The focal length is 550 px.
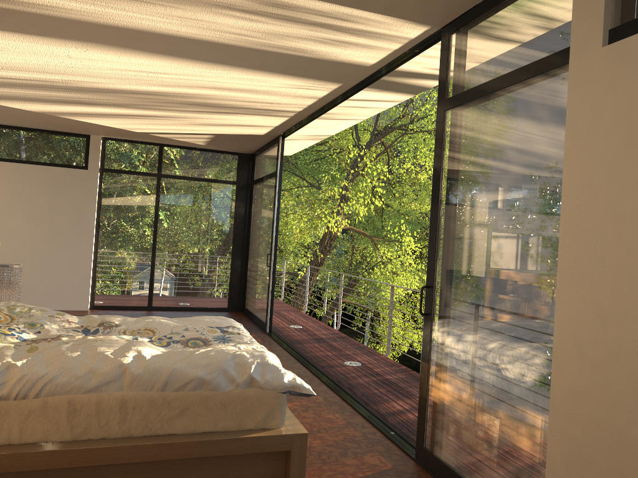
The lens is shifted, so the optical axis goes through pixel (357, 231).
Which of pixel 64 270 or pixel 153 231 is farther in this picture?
pixel 153 231

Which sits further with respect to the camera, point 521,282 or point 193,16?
point 193,16

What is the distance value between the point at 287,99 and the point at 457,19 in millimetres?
2132

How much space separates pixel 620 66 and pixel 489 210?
91cm

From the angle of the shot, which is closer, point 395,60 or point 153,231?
point 395,60

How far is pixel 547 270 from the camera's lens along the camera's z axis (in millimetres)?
2218

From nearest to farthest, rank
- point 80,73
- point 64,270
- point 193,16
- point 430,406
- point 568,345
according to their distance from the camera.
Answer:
point 568,345 → point 193,16 → point 430,406 → point 80,73 → point 64,270

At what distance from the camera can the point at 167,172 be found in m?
8.23

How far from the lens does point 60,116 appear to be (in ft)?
15.7

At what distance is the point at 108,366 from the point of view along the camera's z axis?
254 cm

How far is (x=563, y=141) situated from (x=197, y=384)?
77.1 inches

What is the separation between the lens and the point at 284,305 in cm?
976

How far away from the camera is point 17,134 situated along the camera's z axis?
24.6 ft

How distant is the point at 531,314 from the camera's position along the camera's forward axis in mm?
2294

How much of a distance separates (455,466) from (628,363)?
1269 millimetres

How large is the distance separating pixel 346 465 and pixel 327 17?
2388 mm

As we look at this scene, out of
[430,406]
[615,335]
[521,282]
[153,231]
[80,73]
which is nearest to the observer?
[615,335]

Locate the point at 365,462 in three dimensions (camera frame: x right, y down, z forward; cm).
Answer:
(4, 129, 305)

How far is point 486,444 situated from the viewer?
99.2 inches

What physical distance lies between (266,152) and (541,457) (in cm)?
613

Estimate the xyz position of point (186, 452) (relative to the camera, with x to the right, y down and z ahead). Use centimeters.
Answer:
(-77, 101, 249)

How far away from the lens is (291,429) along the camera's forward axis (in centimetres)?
273

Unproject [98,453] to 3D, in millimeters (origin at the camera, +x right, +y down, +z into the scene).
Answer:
(-1111, 956, 2361)
